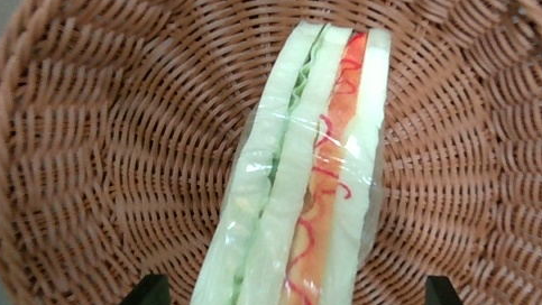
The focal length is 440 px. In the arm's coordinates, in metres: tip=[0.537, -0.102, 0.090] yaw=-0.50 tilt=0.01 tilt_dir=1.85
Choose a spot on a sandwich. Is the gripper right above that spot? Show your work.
Sandwich: at (303, 218)
Where the gripper would land: (300, 285)
Error right in the picture ≈ 0.002 m
Error up in the picture ≈ 0.031 m
Picture right, in the arm's axes = (cos(yaw), sin(yaw)) = (cos(-0.50), sin(-0.50)) = (0.878, -0.479)
Picture up, in the arm's axes = (-sin(yaw), cos(yaw)) = (0.479, 0.878)
Move = error right · picture right + error up · picture up = 0.002 · (0.878, -0.479) + 0.031 · (0.479, 0.878) = (0.017, 0.026) m
Goal = tip + move = (0.537, -0.102) + (0.017, 0.026) = (0.554, -0.076) m
Length of the move = √(0.017² + 0.026²) = 0.031 m
Lined up (within 0.02 m)? 0.031 ≥ 0.02, so no
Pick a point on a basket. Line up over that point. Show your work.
Basket: at (510, 150)
Where the gripper would land: (300, 285)
Error right in the picture ≈ 0.106 m
Error up in the picture ≈ 0.038 m
Picture right, in the arm's axes = (cos(yaw), sin(yaw)) = (cos(-0.50), sin(-0.50)) = (0.878, -0.479)
Picture up, in the arm's axes = (-sin(yaw), cos(yaw)) = (0.479, 0.878)
Move = error right · picture right + error up · picture up = 0.106 · (0.878, -0.479) + 0.038 · (0.479, 0.878) = (0.111, -0.017) m
Goal = tip + move = (0.537, -0.102) + (0.111, -0.017) = (0.648, -0.119) m
Length of the move = √(0.111² + (-0.017)²) = 0.112 m
Lined up before moving (within 0.02 m)? 0.112 ≥ 0.02, so no
